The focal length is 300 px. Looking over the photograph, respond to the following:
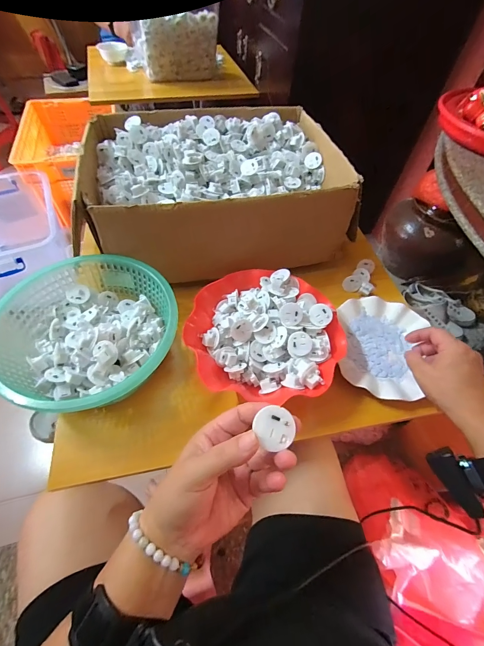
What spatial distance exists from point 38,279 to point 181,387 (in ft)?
0.86

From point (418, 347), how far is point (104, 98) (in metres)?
1.31

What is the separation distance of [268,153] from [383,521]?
2.774 ft

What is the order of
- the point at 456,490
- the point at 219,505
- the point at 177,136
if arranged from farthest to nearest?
1. the point at 177,136
2. the point at 456,490
3. the point at 219,505

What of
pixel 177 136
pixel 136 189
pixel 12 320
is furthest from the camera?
pixel 177 136

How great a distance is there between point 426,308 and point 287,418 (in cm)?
100.7

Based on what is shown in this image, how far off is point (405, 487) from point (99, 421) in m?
0.77

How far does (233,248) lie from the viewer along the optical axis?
53.8 cm

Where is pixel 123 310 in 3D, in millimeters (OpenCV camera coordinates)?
(-189, -20, 478)

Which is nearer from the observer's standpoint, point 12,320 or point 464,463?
point 464,463

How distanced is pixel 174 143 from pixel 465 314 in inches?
43.80

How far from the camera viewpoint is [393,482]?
2.465ft

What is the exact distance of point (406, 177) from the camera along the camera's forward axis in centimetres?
120.0

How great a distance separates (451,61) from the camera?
40.17 inches

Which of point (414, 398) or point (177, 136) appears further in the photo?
point (177, 136)

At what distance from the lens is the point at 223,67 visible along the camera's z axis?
1.25 meters

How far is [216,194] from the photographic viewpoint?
22.32 inches

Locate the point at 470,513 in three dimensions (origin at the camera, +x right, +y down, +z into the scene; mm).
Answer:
(254, 211, 334)

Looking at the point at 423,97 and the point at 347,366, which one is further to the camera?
the point at 423,97

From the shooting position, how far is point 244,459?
8.71 inches

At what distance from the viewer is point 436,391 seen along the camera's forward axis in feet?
1.19

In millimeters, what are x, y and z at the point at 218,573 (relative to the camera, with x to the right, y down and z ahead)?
(-55, 597, 716)

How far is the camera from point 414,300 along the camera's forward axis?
1082 millimetres
